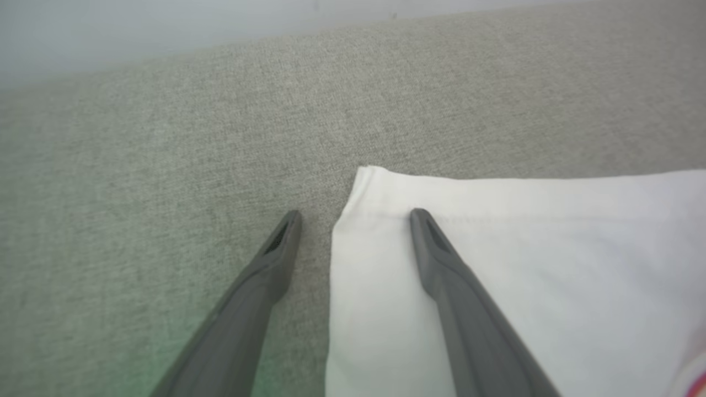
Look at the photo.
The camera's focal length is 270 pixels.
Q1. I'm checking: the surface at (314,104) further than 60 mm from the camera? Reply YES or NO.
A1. YES.

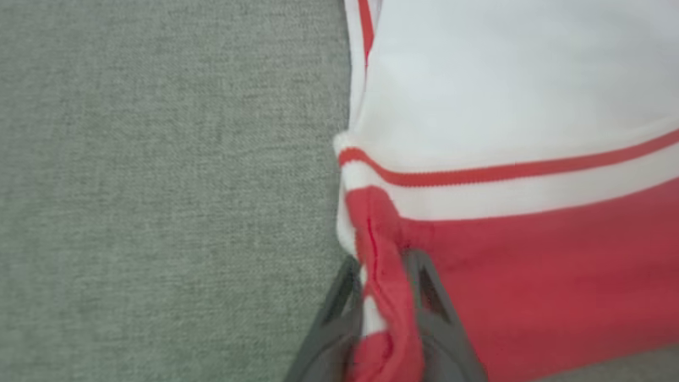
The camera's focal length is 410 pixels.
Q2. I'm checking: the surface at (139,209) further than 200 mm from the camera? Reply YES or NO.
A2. NO.

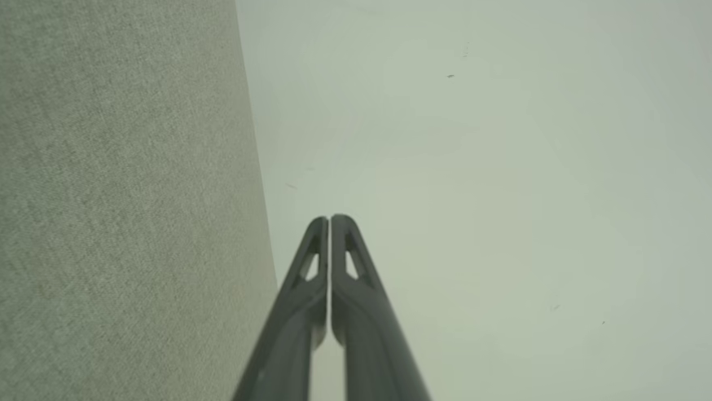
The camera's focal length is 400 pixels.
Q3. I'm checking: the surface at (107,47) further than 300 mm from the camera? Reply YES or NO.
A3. NO.

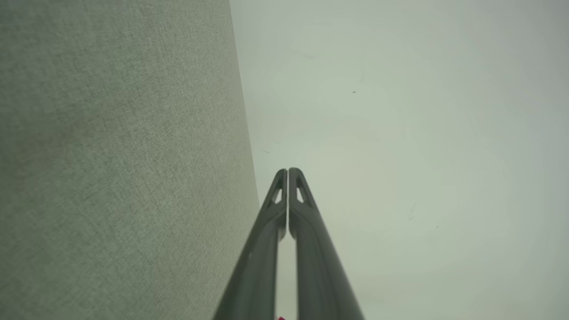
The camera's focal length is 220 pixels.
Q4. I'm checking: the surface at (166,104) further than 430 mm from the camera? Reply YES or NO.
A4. NO.

